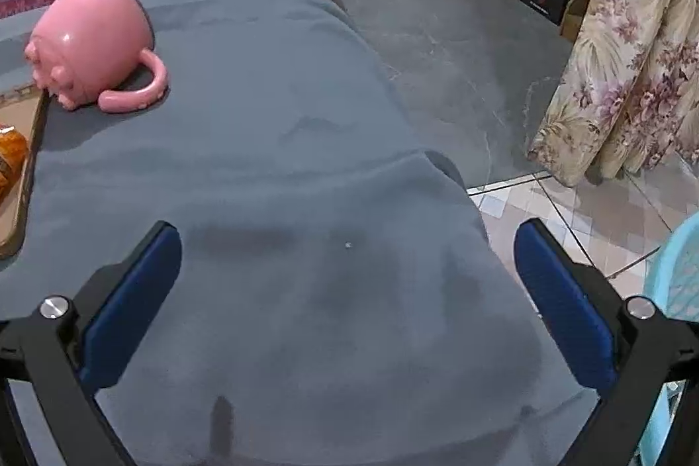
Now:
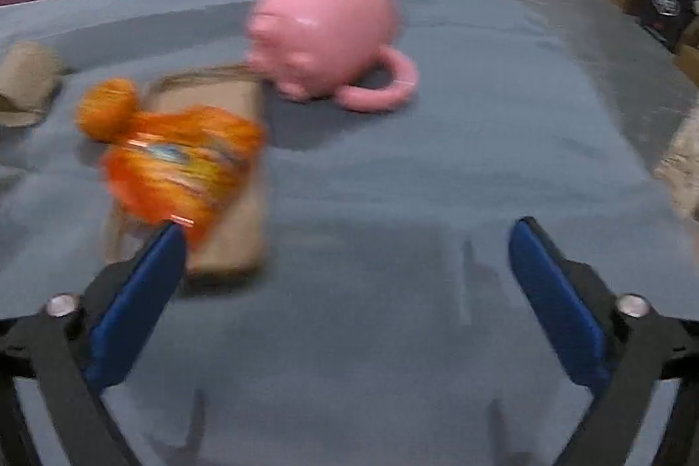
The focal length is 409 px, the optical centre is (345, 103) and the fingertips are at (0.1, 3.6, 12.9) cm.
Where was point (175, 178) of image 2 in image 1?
out of view
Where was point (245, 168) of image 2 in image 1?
[12, 169]
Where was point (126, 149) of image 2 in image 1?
out of view
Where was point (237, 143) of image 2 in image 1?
out of view
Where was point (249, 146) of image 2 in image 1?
[8, 149]
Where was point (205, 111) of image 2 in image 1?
out of view
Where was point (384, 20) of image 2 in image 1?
[136, 27]
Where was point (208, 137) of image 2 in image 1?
out of view
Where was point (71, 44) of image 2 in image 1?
out of view
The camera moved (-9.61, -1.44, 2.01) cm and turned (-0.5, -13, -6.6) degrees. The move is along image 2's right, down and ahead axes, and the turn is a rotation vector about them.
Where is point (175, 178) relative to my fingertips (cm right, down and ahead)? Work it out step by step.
In image 1: out of view, so can't triangulate
Depth by eye ≈ 16.3 cm
Right of the camera ≈ -7.3 cm
Down from the camera ≈ 3.3 cm
From the fingertips = (right, down, depth) − fingertips = (-7.3, 3.3, 16.3) − (0.1, 3.6, 12.9) = (-7.4, -0.3, 3.4) cm
If I closed now, would that point be between the fingertips? no
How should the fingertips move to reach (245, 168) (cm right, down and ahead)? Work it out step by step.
In image 1: (12, 169)
Lens distortion: too large to triangulate
Depth by eye ≈ 18.3 cm
Right of the camera ≈ -4.6 cm
Down from the camera ≈ 3.0 cm
From the fingertips = (right, down, depth) − fingertips = (-4.6, 3.0, 18.3) − (0.1, 3.6, 12.9) = (-4.7, -0.6, 5.4) cm
If I closed now, would that point be between the fingertips? no
